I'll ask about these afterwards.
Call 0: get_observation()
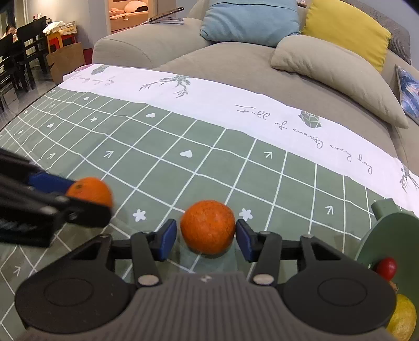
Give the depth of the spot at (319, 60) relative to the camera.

about 385 millimetres

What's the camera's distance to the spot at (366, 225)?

about 181 millimetres

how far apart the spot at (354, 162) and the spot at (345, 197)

about 92 millimetres

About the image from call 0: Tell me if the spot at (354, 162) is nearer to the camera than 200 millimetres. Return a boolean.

false

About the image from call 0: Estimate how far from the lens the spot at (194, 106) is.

about 314 millimetres

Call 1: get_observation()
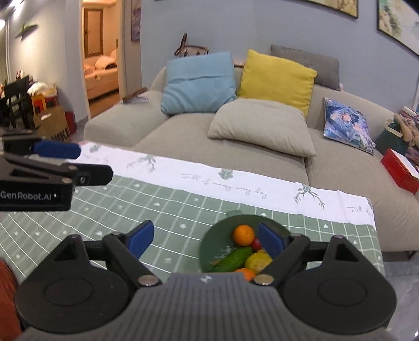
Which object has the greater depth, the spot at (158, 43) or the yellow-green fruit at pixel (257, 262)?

the spot at (158, 43)

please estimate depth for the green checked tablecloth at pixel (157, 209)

about 497 millimetres

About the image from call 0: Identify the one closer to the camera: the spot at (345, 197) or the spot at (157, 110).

the spot at (345, 197)

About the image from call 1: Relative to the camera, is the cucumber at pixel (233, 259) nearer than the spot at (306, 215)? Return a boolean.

true

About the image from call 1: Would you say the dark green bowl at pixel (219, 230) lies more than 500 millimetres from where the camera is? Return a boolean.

false

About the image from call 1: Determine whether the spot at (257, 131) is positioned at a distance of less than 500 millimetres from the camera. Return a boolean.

false

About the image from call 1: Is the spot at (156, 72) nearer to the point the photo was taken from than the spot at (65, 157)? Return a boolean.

false

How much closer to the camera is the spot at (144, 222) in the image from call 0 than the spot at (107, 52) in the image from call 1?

3674 millimetres

